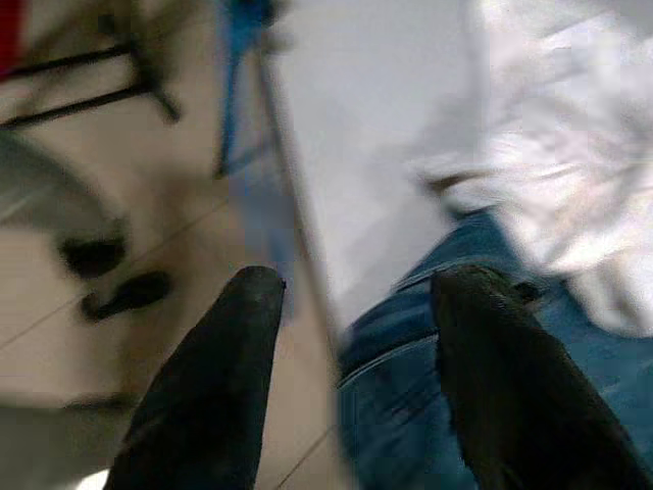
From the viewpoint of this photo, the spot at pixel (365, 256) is 23.7 cm away.
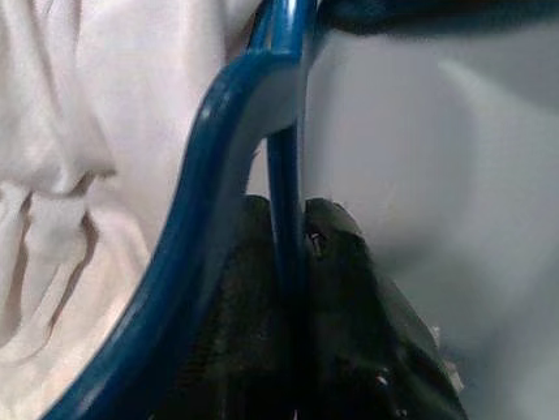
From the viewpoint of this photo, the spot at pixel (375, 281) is 6.9 cm away.
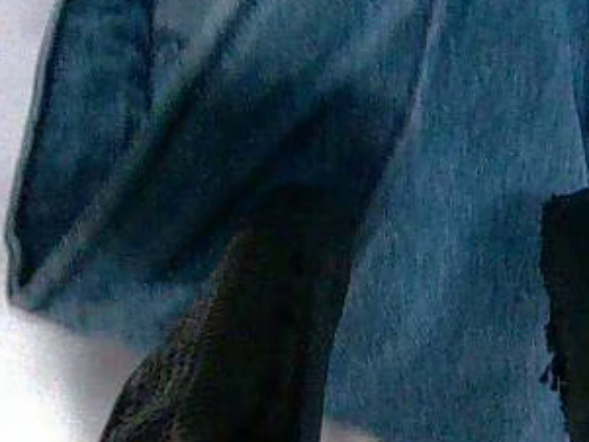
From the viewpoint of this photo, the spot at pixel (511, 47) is 12.0 cm away.
